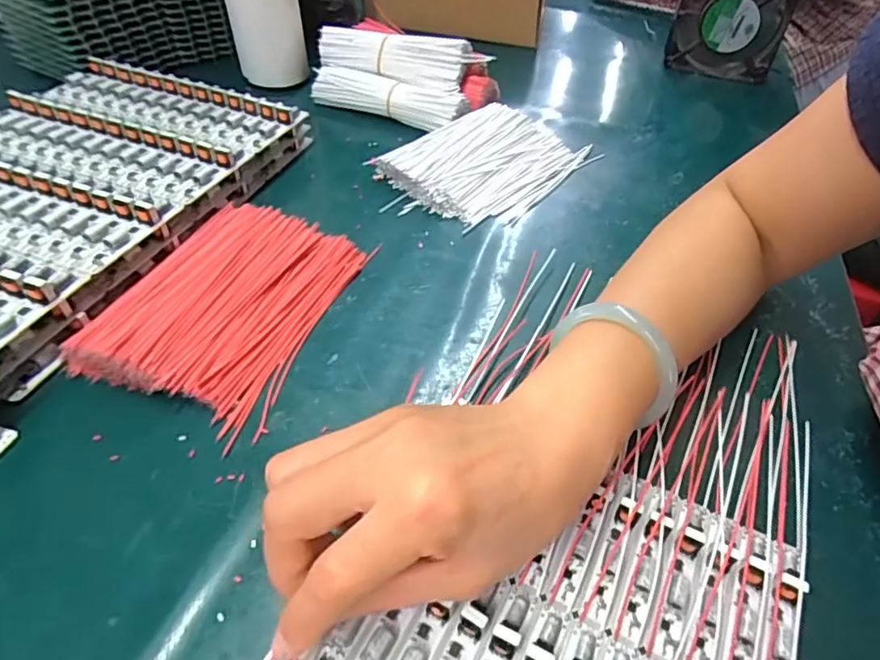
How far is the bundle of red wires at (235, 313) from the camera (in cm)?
33.4
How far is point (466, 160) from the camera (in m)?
0.460
